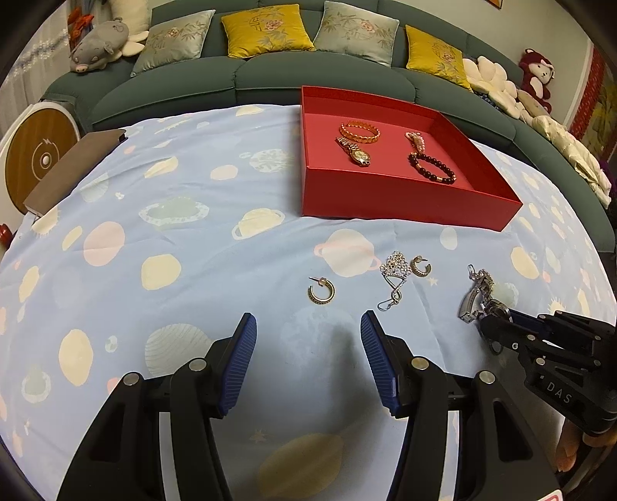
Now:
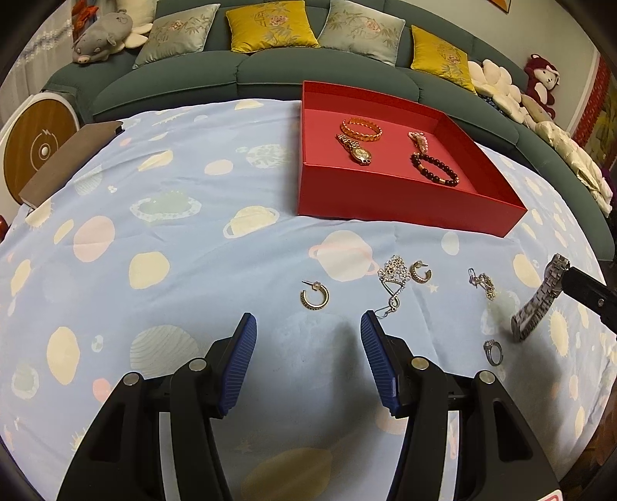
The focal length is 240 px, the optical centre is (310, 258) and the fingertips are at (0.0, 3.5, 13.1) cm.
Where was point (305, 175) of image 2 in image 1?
[308, 178]
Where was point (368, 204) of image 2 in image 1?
[368, 204]
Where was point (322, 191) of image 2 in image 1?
[325, 193]
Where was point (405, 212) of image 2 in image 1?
[404, 210]
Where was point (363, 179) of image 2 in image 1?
[363, 180]
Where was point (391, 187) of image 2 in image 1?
[390, 187]
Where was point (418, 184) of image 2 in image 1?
[416, 183]
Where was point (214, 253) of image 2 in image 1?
[223, 254]
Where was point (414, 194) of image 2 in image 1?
[412, 193]
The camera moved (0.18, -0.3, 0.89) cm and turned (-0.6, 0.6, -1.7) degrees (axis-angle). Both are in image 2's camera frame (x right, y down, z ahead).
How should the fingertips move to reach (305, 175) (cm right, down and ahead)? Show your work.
In image 1: (308, 178)
Lens distortion: small
Without the rotation = (308, 178) rotated by (0.6, -0.6, 1.7) degrees = (308, 175)
Parallax in x = 308 - 305 = 3 px, too small to triangulate
Depth ≈ 15.1 cm
Right of the camera ≈ -0.3 cm
Down from the camera ≈ -5.5 cm
From the fingertips = (right, down, depth) - fingertips = (-0.3, -5.5, 15.1) - (0.0, 3.5, 13.1) = (-0.3, -9.0, 2.0) cm
Between the fingers? no
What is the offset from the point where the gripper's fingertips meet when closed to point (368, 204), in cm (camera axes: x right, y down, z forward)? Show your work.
In image 1: (368, 204)
Lens distortion: small
Without the rotation = (368, 204) rotated by (0.6, -0.6, 1.7) degrees = (367, 203)
Parallax in x = 367 - 368 = -1 px, too small to triangulate
Depth ≈ 17.3 cm
Right of the camera ≈ 4.4 cm
Down from the camera ≈ -4.1 cm
From the fingertips = (right, down, depth) - fingertips = (4.4, -4.1, 17.3) - (0.0, 3.5, 13.1) = (4.4, -7.6, 4.2) cm
Between the fingers? no
